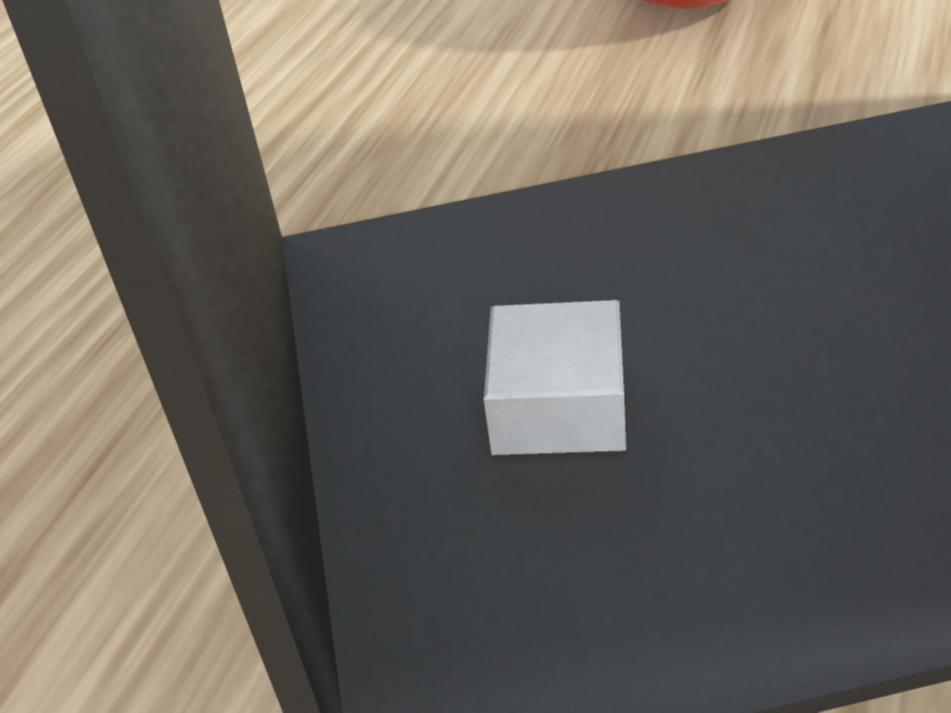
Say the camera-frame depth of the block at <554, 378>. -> Approximately 0.242 metres
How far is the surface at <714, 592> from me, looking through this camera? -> Approximately 0.219 metres
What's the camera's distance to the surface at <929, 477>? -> Approximately 0.234 metres
